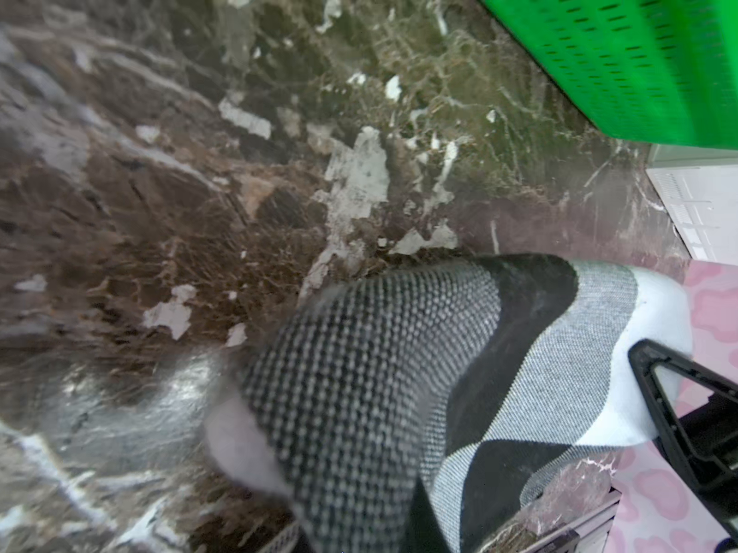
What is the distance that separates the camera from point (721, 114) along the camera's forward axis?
15.4cm

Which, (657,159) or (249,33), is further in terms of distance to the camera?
(657,159)

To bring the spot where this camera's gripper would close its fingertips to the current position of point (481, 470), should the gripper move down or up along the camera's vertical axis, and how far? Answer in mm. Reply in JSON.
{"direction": "down", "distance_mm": 52}

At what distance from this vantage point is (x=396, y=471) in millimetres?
63

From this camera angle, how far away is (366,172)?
13.8 cm

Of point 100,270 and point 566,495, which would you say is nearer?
point 100,270

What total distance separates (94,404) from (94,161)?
71 mm

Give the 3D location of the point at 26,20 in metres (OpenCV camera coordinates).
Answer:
(-0.085, -0.059, 0.077)

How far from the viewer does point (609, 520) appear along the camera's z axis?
0.56m

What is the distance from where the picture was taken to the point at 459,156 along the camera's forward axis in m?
0.17

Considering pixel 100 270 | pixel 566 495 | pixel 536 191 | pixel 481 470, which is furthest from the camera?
pixel 566 495

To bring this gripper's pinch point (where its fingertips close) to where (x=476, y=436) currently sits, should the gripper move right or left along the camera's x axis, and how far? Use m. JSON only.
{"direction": "right", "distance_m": 0.053}

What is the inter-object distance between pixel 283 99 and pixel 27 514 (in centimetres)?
15.1

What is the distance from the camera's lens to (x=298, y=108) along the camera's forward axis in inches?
4.59

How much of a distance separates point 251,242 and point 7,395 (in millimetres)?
78

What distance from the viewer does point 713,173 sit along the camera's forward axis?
27.9 centimetres

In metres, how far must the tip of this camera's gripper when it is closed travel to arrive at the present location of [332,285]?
0.07

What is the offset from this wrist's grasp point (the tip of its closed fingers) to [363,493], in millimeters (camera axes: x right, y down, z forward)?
(-2, -11, -36)

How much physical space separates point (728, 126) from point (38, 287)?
0.30m

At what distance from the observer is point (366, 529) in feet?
0.19

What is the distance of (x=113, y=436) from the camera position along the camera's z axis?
0.346ft

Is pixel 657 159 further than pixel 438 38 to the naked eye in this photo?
Yes

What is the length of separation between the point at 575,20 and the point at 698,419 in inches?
9.18

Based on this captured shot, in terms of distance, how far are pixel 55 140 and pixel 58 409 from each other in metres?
0.07

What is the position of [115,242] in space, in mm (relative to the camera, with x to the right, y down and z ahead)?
(-77, -10, 95)

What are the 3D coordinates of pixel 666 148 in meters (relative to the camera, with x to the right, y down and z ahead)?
(0.291, -0.117, 0.298)

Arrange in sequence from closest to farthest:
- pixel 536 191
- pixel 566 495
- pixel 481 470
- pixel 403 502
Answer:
pixel 403 502
pixel 481 470
pixel 536 191
pixel 566 495
